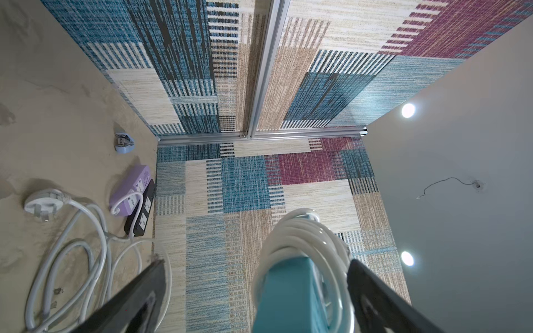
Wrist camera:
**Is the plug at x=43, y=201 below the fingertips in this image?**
No.

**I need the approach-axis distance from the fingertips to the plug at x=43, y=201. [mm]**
Roughly 134 millimeters.

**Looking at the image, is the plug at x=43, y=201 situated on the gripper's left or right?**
My answer: left.

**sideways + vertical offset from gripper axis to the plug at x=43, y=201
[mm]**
Move 283 millimeters left and 67 millimeters down.

